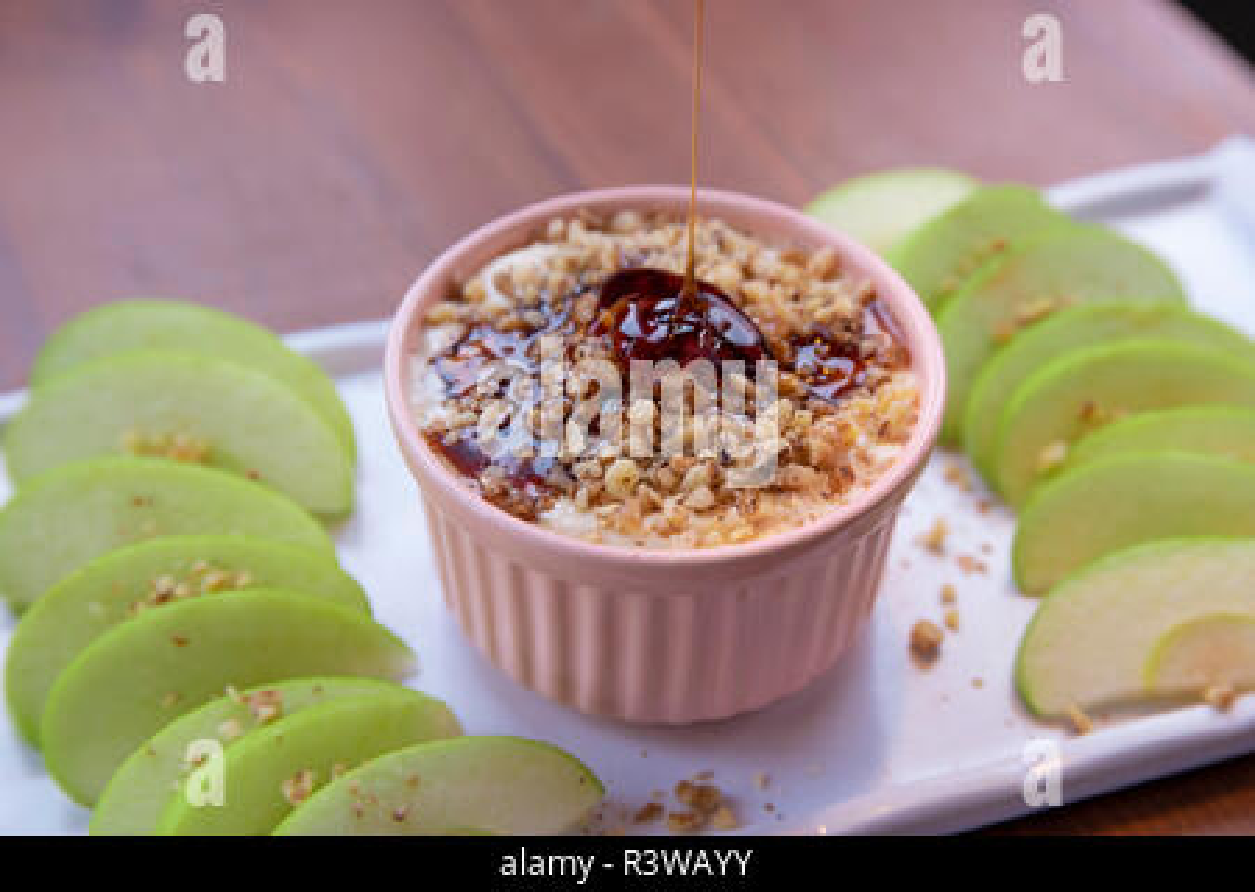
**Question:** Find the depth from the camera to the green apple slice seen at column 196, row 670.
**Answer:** 32.9 centimetres

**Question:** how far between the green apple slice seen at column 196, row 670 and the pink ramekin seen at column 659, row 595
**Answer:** 7.7 centimetres

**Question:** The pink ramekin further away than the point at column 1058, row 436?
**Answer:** No

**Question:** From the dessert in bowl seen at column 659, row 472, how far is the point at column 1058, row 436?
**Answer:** 9.6 centimetres

